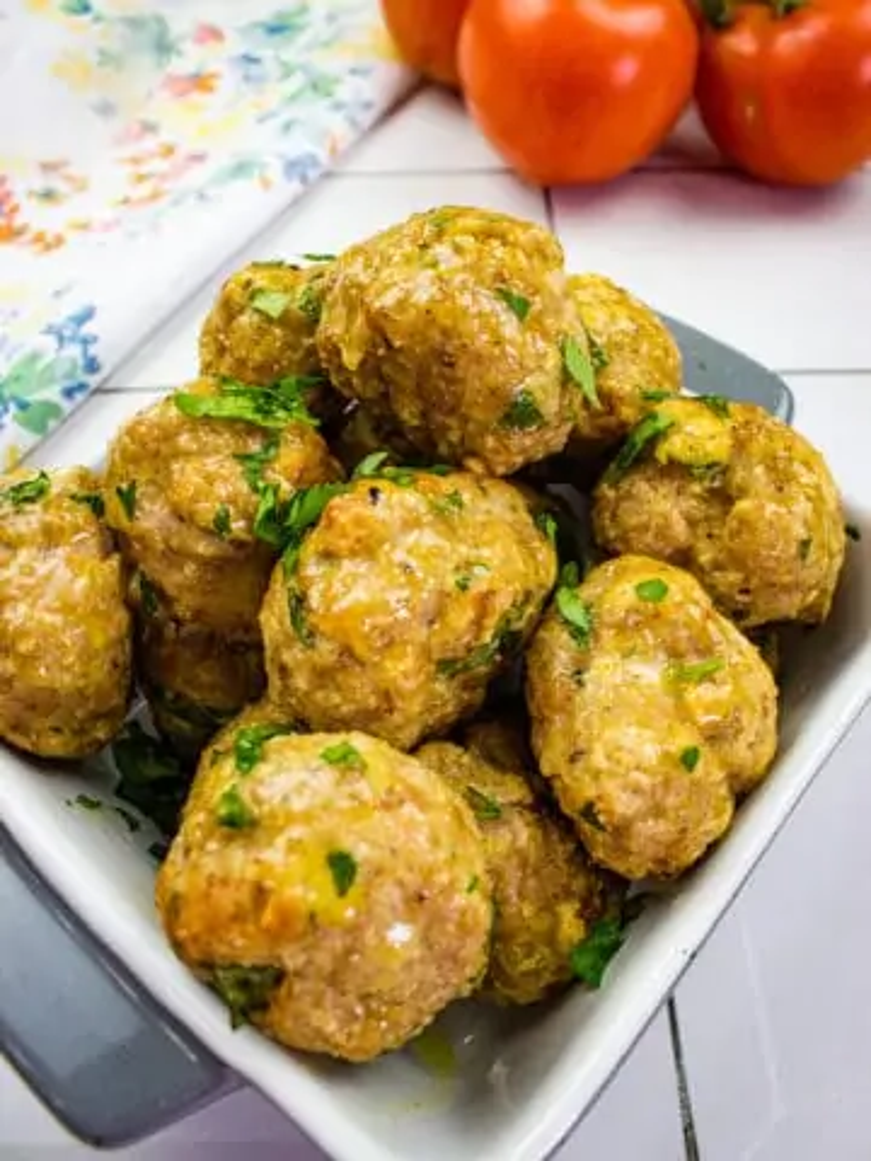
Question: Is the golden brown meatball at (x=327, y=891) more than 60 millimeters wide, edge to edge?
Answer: no

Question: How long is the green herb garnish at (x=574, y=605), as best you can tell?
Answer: 12 millimeters

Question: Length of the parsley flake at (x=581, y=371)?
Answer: 11 millimeters

